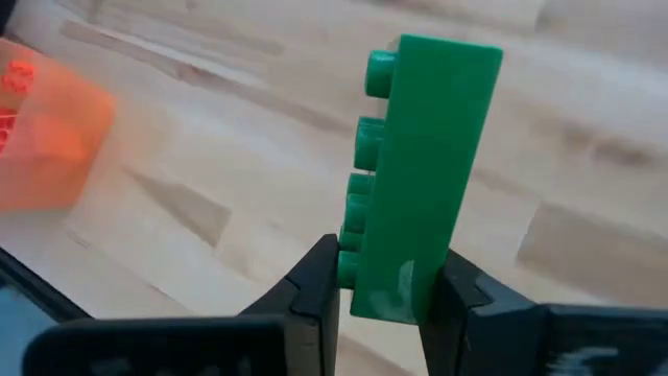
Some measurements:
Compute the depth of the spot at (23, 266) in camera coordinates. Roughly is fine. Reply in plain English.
I'd estimate 12 inches.

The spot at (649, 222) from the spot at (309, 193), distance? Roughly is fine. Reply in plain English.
That's roughly 8 inches.

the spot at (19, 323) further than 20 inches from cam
No.

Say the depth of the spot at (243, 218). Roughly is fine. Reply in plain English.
I'd estimate 10 inches.

